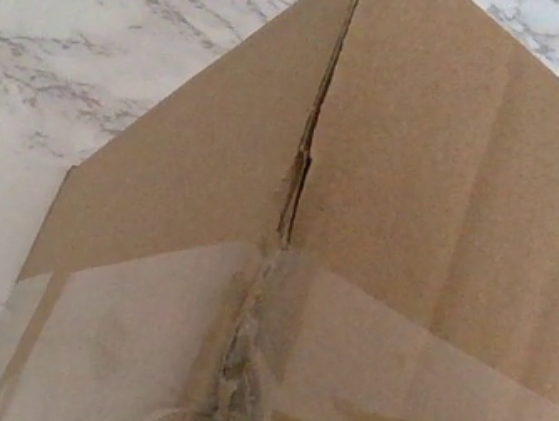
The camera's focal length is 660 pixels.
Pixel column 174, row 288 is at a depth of 4 inches.
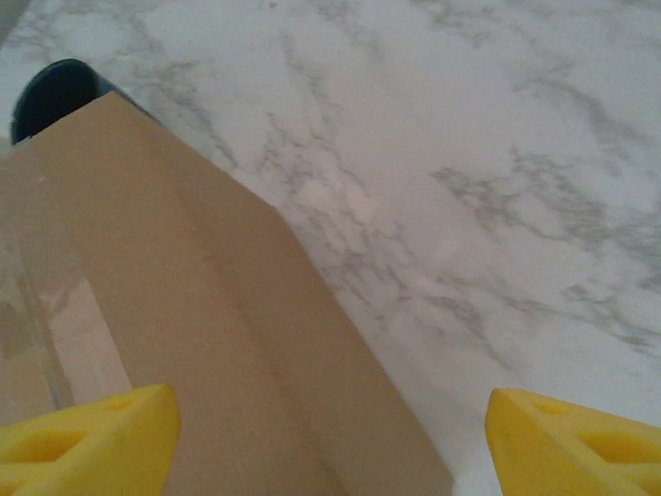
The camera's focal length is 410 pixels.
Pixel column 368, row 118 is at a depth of 13 inches.
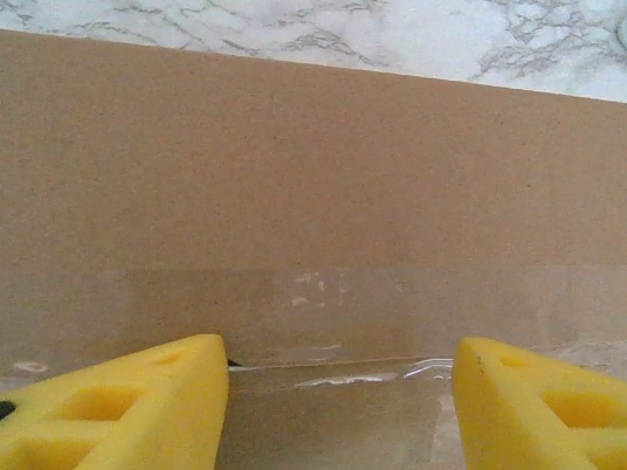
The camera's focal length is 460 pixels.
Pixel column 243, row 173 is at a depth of 4 inches.
